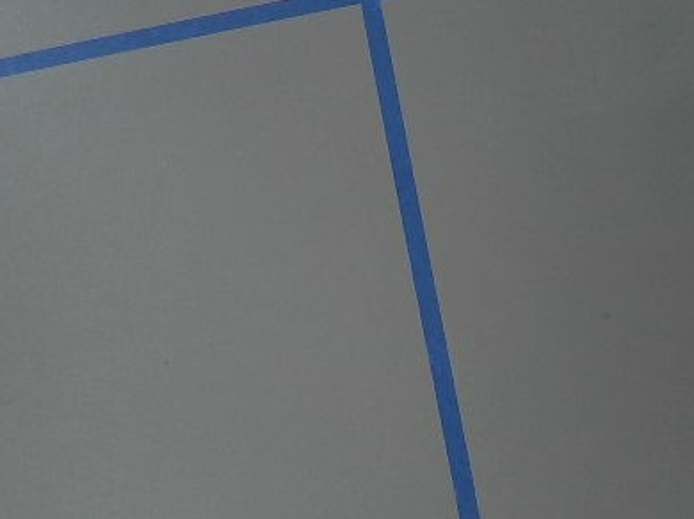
depth at the spot at (177, 438): 0.438 metres
further back: the spot at (685, 427) or the spot at (34, 39): the spot at (34, 39)
the spot at (54, 461) observed depth: 0.446 metres
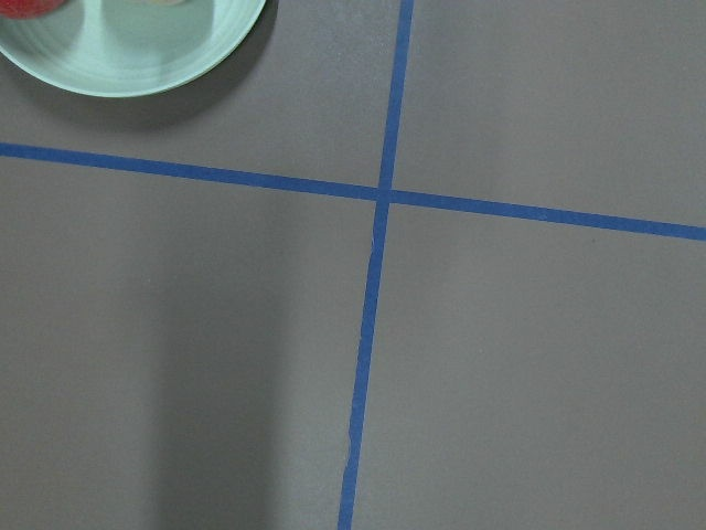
depth at the spot at (98, 51): 0.381 metres
the spot at (203, 441) observed depth: 0.380 metres
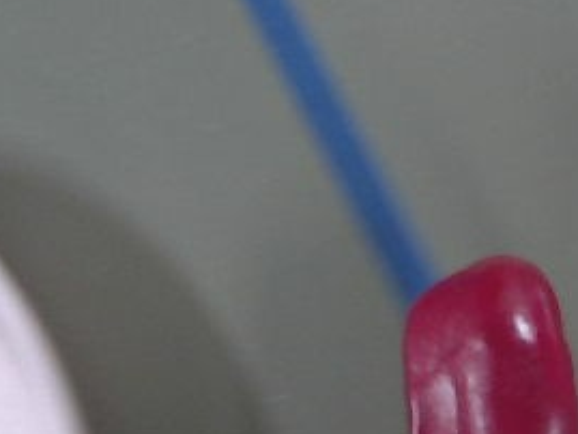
depth at the spot at (510, 353): 0.155 metres
the spot at (430, 24) observed depth: 0.247 metres
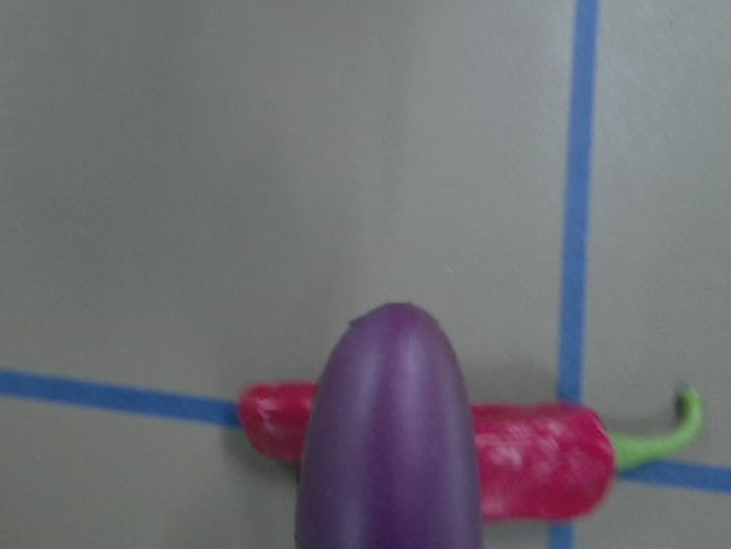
depth at the spot at (18, 266): 0.317 metres
the spot at (650, 527) observed depth: 0.279 metres
